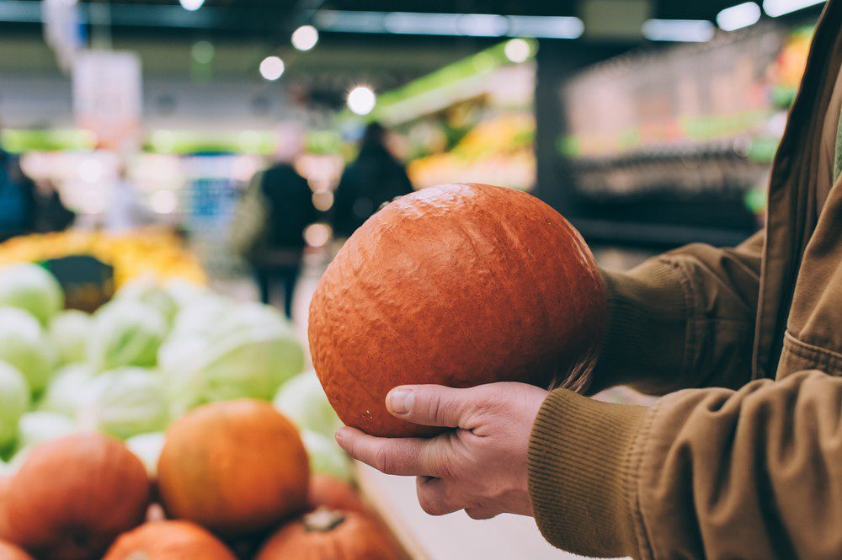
Can you tell how far the green cabbage at column 229, row 355 is from the camera in centimeters? A rough figure will do. around 141 centimeters
wondering how long the large pumpkin held in hand at column 453, row 301 is
[centimeters] A rough figure will do. around 22 centimeters
